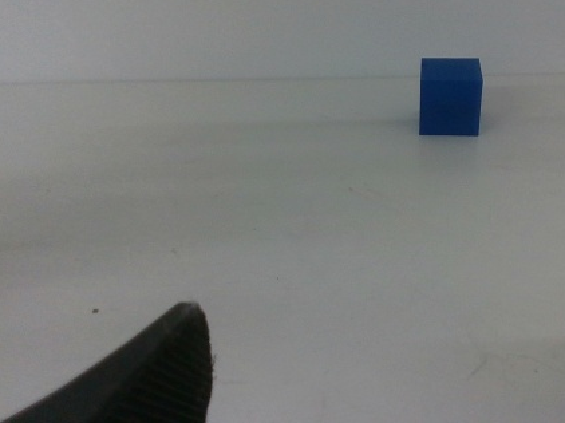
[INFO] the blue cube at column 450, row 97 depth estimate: 49.6 cm
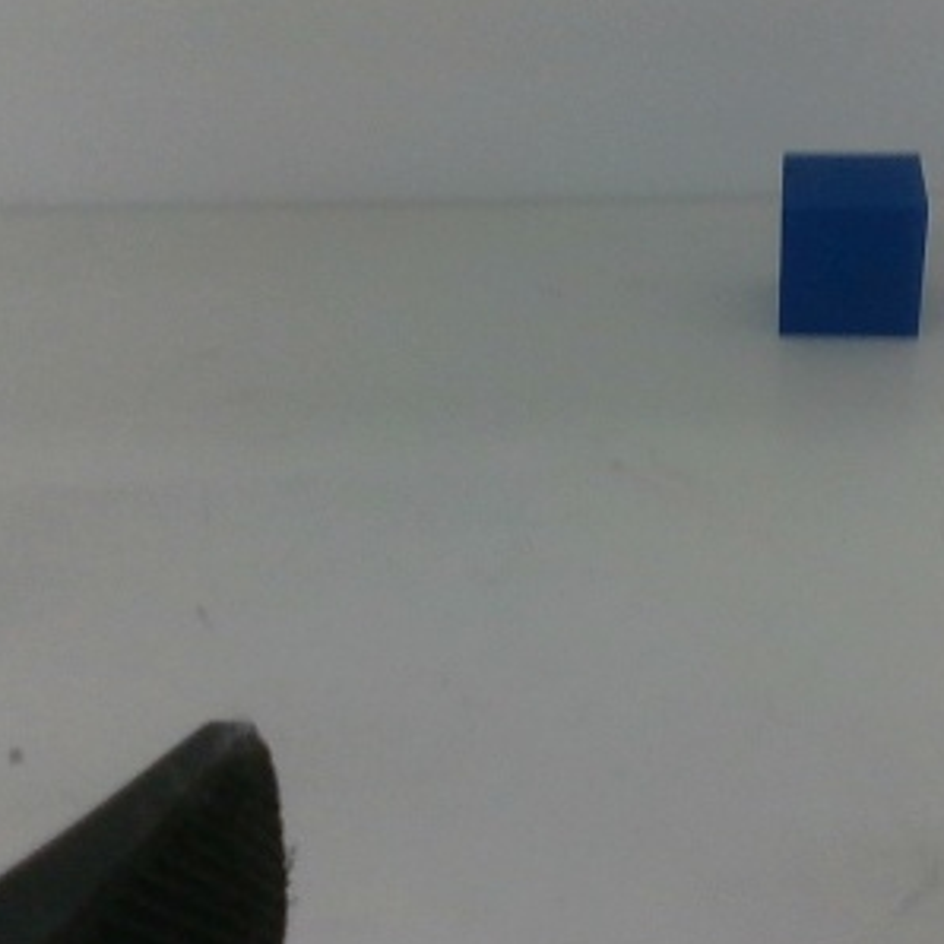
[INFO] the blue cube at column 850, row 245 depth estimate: 49.8 cm
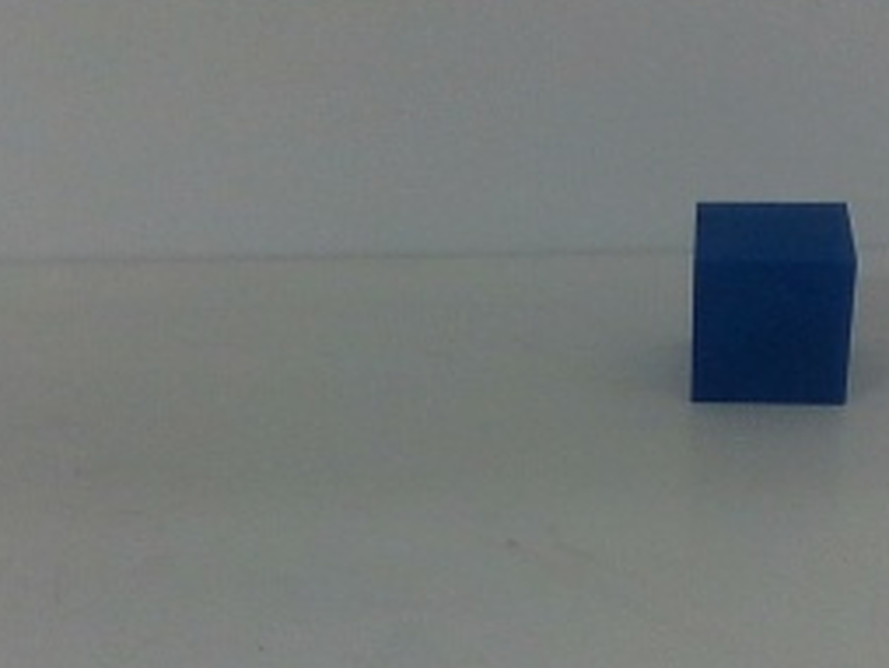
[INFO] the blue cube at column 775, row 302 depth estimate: 49.7 cm
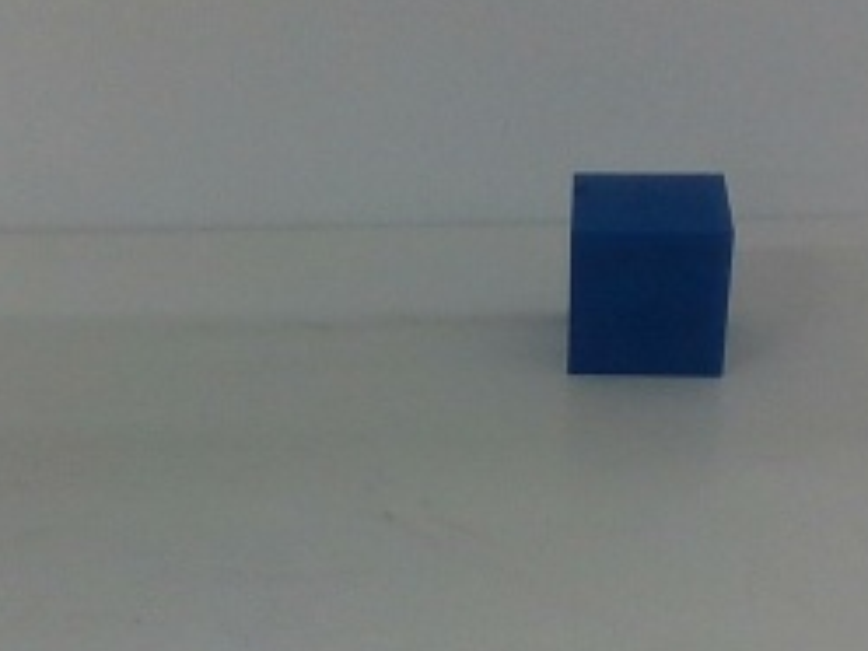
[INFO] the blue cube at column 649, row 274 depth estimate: 49.6 cm
